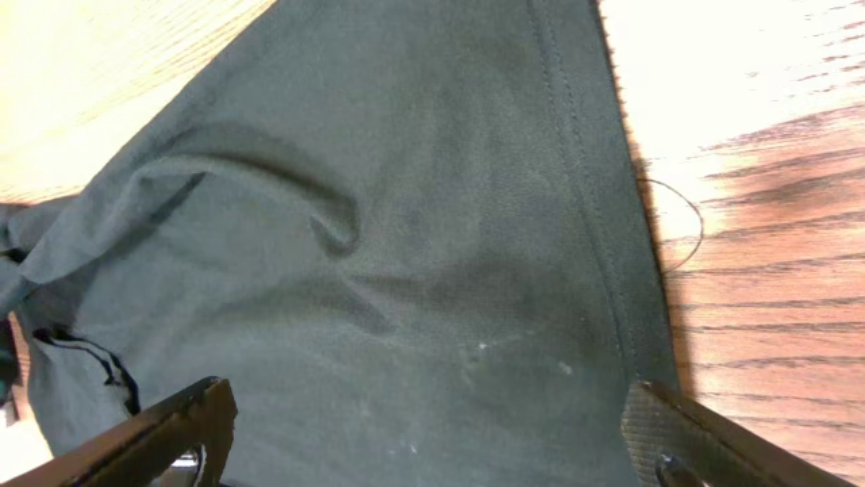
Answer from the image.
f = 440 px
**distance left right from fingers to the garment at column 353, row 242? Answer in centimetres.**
left: 4 centimetres

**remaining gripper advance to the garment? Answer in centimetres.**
~11 centimetres

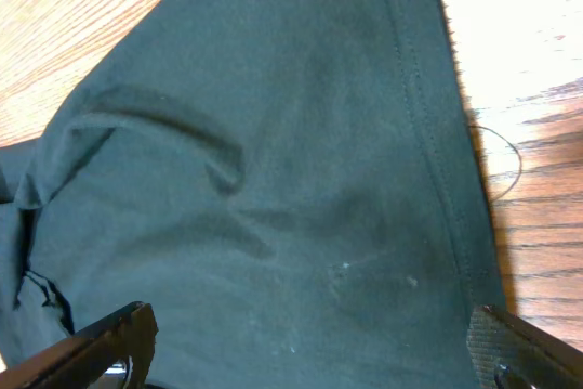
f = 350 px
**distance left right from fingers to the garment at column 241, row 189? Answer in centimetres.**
left: 4 centimetres

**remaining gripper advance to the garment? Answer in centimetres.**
~11 centimetres

